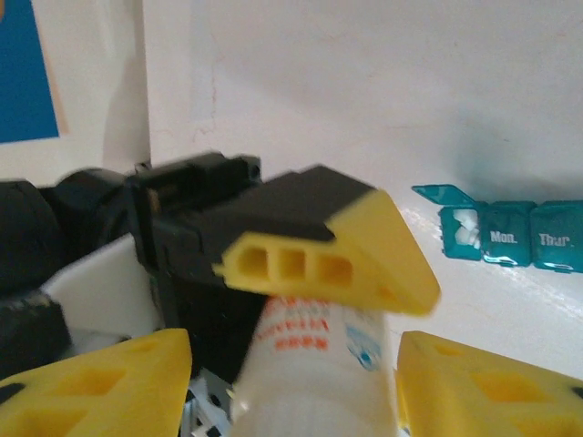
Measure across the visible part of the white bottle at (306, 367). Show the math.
True size: about 3.7 cm
Opposite edges: (243, 367), (385, 367)
Size in pixels = 385 - 243 = 142 px
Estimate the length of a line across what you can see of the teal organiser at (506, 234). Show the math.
True size: about 4.1 cm
Opposite edges: (493, 263), (501, 201)
Size in pixels = sqrt((501 - 493)^2 + (263 - 201)^2) = 63 px
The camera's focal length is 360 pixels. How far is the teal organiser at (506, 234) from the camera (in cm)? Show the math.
Distance = focal length * true size / size in pixels = 360 * 4.1 / 63 = 23.4 cm
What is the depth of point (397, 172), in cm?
29.5
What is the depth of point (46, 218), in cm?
16.3
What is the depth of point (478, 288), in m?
0.27
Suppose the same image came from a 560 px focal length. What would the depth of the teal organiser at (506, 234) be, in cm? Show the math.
Distance = focal length * true size / size in pixels = 560 * 4.1 / 63 = 36.4 cm
